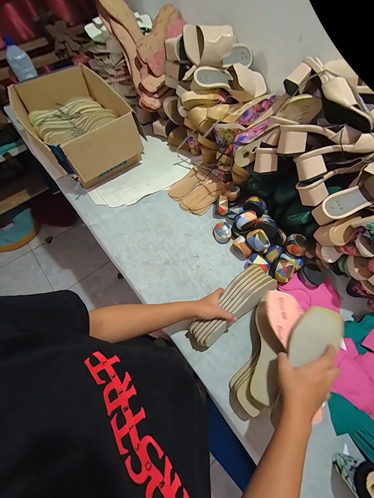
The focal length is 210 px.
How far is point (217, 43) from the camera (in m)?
0.547
